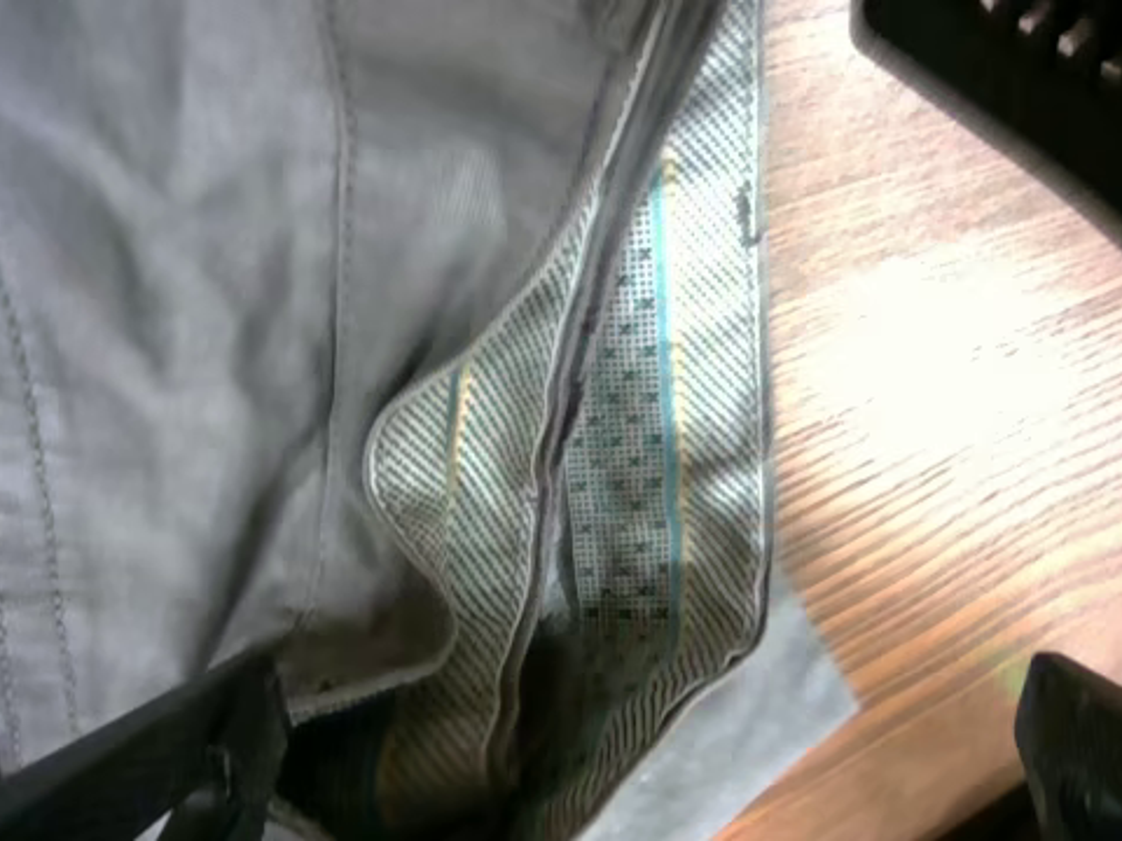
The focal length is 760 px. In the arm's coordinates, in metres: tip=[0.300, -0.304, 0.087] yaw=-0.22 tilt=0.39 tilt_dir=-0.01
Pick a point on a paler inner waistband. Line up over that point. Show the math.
Paler inner waistband: at (608, 468)
Going straight down, the gripper lands at: (513, 441)
Gap right in the image ≈ 0.023 m
Gap up in the image ≈ -0.012 m
Image right, in the arm's axes = (cos(yaw), sin(yaw)) = (cos(-0.22), sin(-0.22)) = (0.976, -0.218)
Image up, in the arm's axes = (-sin(yaw), cos(yaw)) = (0.218, 0.976)
Move = gap right · image right + gap up · image up = 0.023 · (0.976, -0.218) + (-0.012) · (0.218, 0.976) = (0.020, -0.017) m
Goal = tip + move = (0.300, -0.304) + (0.020, -0.017) = (0.320, -0.321) m
Length of the move = √(0.020² + (-0.017)²) = 0.026 m
Lined up already (within 0.02 m)? 0.026 ≥ 0.02, so no
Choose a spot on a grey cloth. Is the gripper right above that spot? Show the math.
Grey cloth: at (167, 279)
Going straight down, the gripper lands at: (513, 441)
Gap right in the image ≈ -0.061 m
Gap up in the image ≈ 0.039 m
Image right, in the arm's axes = (cos(yaw), sin(yaw)) = (cos(-0.22), sin(-0.22)) = (0.976, -0.218)
Image up, in the arm's axes = (-sin(yaw), cos(yaw)) = (0.218, 0.976)
Move = gap right · image right + gap up · image up = -0.061 · (0.976, -0.218) + 0.039 · (0.218, 0.976) = (-0.051, 0.051) m
Goal = tip + move = (0.300, -0.304) + (-0.051, 0.051) = (0.249, -0.253) m
Length of the move = √((-0.051)² + 0.051²) = 0.072 m
Lined up (within 0.02 m)? 0.072 ≥ 0.02, so no
